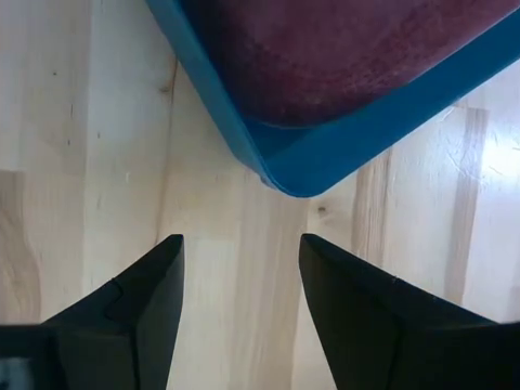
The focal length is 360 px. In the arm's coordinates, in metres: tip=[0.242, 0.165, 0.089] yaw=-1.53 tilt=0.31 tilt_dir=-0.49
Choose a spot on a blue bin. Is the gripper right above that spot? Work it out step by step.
Blue bin: at (302, 158)
Going straight down, the gripper lands at: (207, 210)
Offset right in the picture ~ 0.048 m
Offset up in the picture ~ 0.030 m
Picture right, in the arm's axes = (cos(yaw), sin(yaw)) = (cos(-1.53), sin(-1.53)) = (0.041, -0.999)
Picture up, in the arm's axes = (-sin(yaw), cos(yaw)) = (0.999, 0.041)
Move = offset right * picture right + offset up * picture up = 0.048 * (0.041, -0.999) + 0.030 * (0.999, 0.041) = (0.032, -0.047) m
New position = tip + move = (0.242, 0.165) + (0.032, -0.047) = (0.274, 0.118) m
Distance to move = sqrt(0.032**2 + (-0.047)**2) = 0.057 m
Lined up (within 0.02 m)? 0.057 >= 0.02, so no
